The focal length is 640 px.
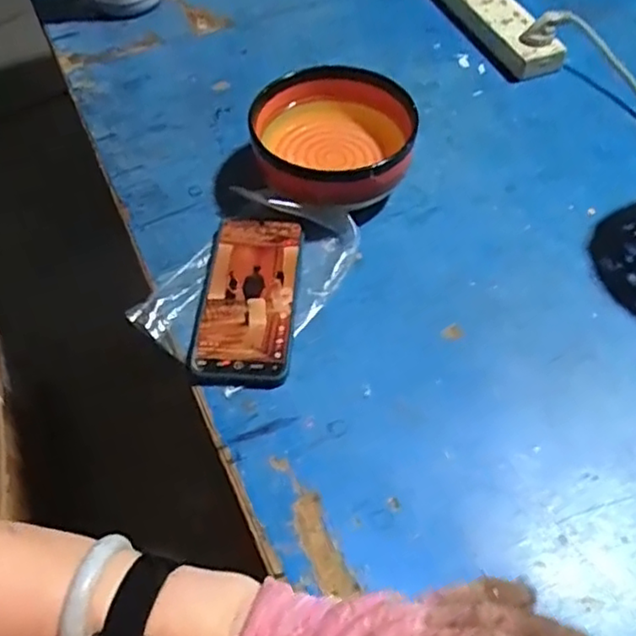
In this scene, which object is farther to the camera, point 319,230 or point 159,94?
point 159,94

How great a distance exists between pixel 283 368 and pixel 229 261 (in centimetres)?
11.7

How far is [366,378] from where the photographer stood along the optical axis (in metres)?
0.497

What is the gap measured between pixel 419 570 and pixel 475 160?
15.63 inches

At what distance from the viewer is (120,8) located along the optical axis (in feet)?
2.602

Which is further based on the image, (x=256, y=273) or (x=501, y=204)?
(x=501, y=204)

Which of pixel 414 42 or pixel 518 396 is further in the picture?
pixel 414 42

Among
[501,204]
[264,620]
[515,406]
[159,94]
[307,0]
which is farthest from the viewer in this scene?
[307,0]

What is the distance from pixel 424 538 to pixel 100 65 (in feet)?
2.079

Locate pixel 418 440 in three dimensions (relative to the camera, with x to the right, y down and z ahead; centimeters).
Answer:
(7.4, 9.0, 46.9)

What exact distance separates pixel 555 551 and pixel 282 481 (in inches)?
7.31

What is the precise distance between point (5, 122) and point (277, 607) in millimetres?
1840

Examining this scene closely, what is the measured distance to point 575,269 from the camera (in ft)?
1.827

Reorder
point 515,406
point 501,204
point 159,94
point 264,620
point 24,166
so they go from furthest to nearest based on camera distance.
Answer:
point 24,166, point 159,94, point 501,204, point 515,406, point 264,620

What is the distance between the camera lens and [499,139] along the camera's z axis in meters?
0.653

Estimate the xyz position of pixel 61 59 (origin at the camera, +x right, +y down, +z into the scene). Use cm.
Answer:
(-30.7, -31.0, 76.9)

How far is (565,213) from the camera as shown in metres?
0.590

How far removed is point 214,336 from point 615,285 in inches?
13.39

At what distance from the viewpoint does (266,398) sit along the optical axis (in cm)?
49.0

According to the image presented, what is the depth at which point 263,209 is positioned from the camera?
22.87 inches

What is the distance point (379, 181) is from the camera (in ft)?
1.783

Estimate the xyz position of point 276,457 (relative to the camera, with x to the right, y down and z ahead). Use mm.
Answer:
(-30, 100, 459)

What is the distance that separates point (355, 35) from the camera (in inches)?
30.20
